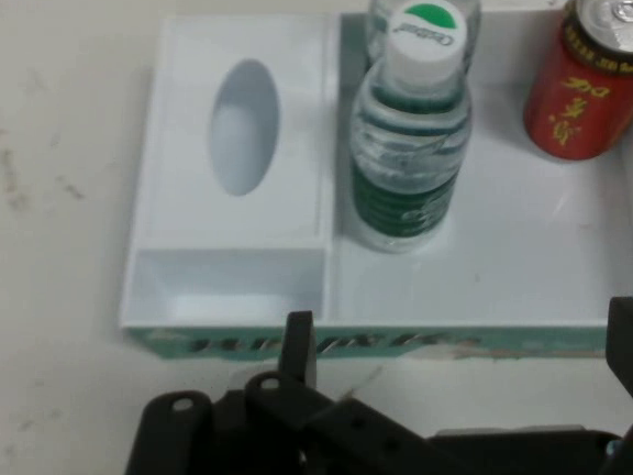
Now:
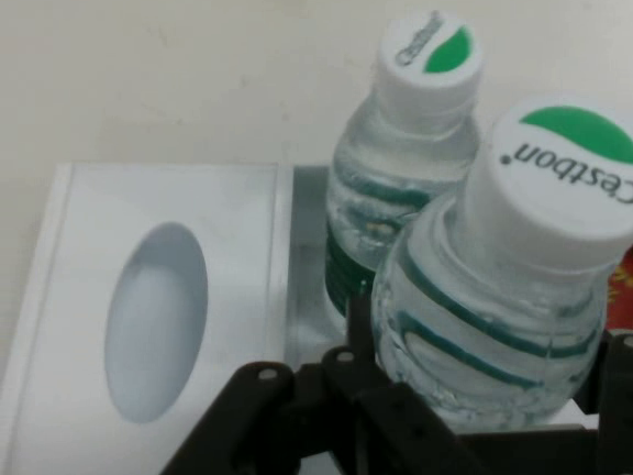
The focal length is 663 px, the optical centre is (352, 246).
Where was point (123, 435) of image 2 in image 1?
[230, 201]
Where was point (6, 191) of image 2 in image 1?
[109, 50]
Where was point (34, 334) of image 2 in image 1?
[161, 137]
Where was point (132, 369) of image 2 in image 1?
[231, 161]
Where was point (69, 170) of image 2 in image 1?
[171, 21]
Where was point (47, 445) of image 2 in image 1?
[180, 207]
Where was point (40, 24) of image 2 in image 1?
out of view
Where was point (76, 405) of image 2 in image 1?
[196, 182]
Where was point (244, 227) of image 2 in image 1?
[304, 60]
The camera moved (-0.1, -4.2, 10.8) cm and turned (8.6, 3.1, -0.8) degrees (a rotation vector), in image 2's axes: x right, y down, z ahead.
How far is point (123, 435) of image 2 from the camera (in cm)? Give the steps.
Match in image 1: (230, 201)
Lens distortion: small
With the camera's turn undone = (230, 201) rotated by (-8.6, -3.1, 0.8) degrees = (192, 299)
Parallax in y = 299 - 435 = -136 px
Pixels from centre = 299 - 246 = 53 px
Depth = (focal length * move down - pixels from centre * move ahead) / parallax = (663 * (-4.2) - 53 * 10.8) / (-136) = (-2784.6 - 572.4) / (-136) = -3357 / (-136) = 24.7 cm
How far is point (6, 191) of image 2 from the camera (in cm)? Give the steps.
Match in image 1: (109, 50)
Lens distortion: small
With the camera's turn undone = (109, 50) rotated by (-8.6, -3.1, 0.8) degrees = (78, 148)
Parallax in x = 78 - 6 = 72 px
Pixels from centre = 78 - 352 = -274 px
Depth = (focal length * move right - pixels from centre * move ahead) / parallax = (663 * (-0.1) - (-274) * 10.8) / 72 = (-66.3 - (-2959.2)) / 72 = 2892.9 / 72 = 40.2 cm
